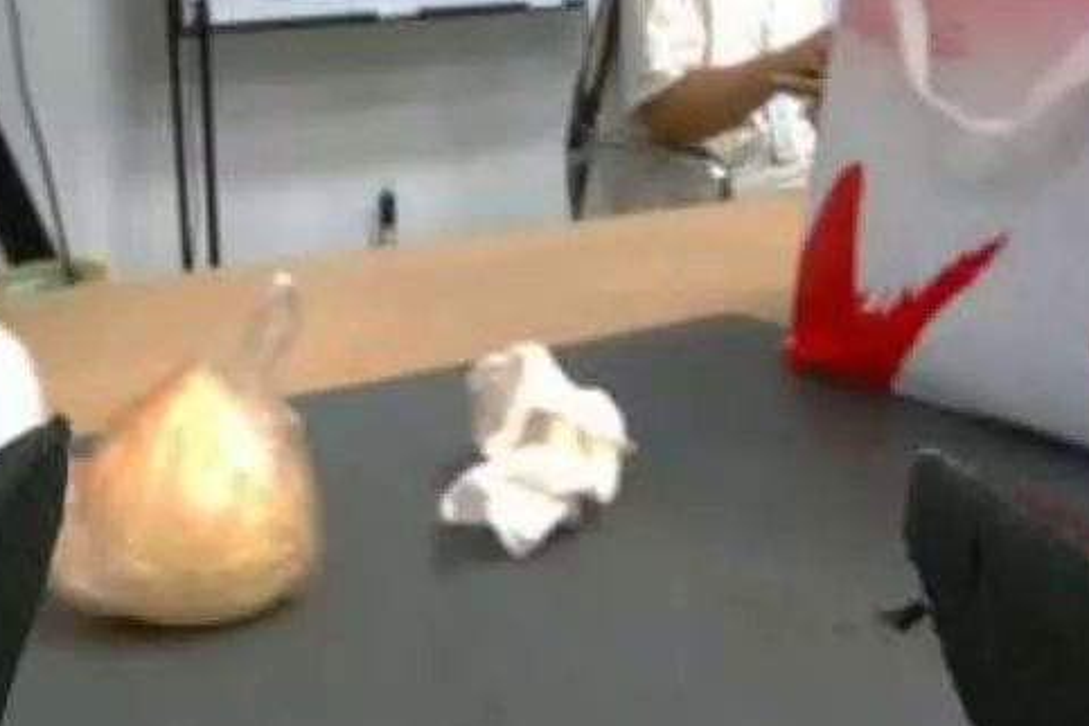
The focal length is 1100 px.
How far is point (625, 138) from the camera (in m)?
2.260
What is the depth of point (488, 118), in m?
3.380
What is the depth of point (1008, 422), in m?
0.479
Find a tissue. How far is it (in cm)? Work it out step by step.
Position in the image: (553, 443)
Opposite edges: (519, 554), (559, 367)
Apparent size = sqrt((559 - 519)**2 + (554 - 367)**2) = 191 px
True size ~ 6.9 cm
Distance from the camera = focal length * true size / apparent size = 1100 * 6.9 / 191 = 39.7 cm
